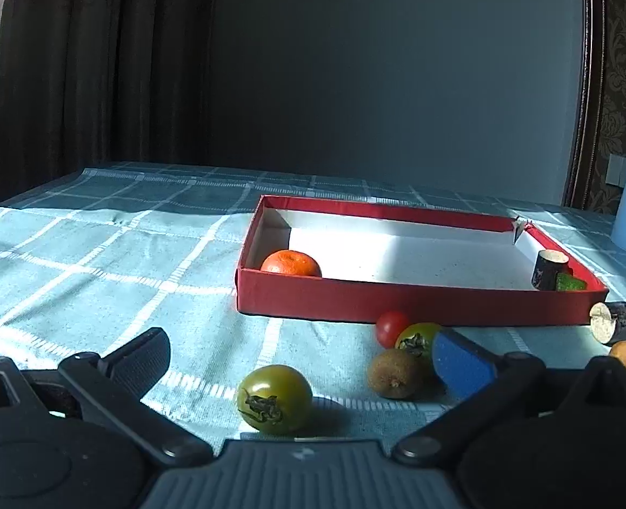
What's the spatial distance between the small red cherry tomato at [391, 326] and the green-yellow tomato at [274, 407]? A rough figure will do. Straight line: 11 cm.
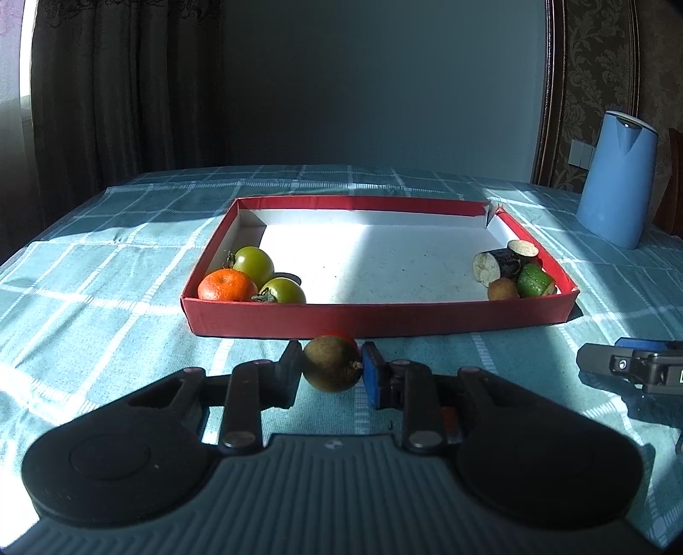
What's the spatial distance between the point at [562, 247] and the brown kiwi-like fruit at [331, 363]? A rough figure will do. Straight line: 39 cm.
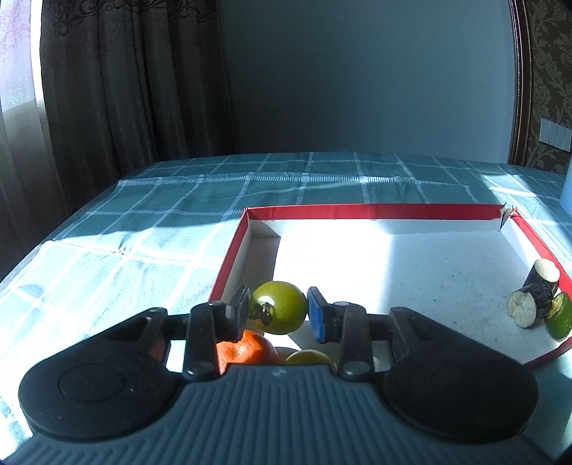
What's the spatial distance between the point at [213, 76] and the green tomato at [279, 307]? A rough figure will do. Straight line: 122 cm.
